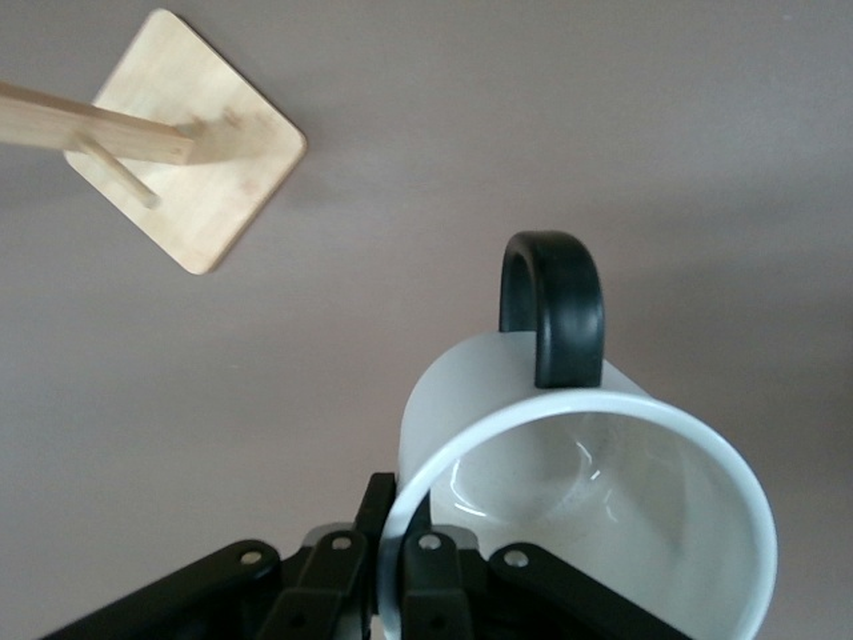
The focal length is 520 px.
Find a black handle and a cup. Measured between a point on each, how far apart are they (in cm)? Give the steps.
Black handle: at (549, 276), depth ≈ 11.7 cm
Cup: at (561, 459), depth ≈ 18.4 cm
Difference across the image ≈ 6.2 cm
Depth difference = 18.4 − 11.7 = 6.7 cm
Straight-line distance = √(difference across the image² + depth difference²) = √(6.2² + 6.7²) = 9.1 cm
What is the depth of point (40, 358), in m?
0.510
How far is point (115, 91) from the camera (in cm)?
43.2
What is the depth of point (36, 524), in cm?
55.6
